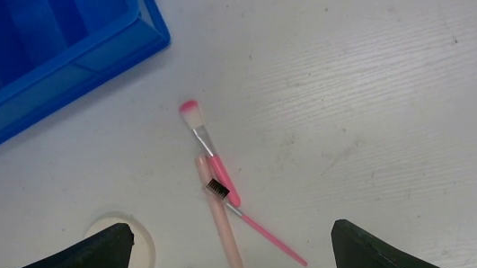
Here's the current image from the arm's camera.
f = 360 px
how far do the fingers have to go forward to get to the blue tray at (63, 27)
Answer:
~10.4 inches.
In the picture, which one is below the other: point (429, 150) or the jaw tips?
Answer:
The jaw tips.
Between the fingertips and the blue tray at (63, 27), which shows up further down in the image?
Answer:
The fingertips.
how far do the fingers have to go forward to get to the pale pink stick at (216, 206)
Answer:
~5.5 inches.
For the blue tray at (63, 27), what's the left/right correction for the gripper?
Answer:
6.8 inches to the left.
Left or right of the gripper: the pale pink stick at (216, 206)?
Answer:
Left.
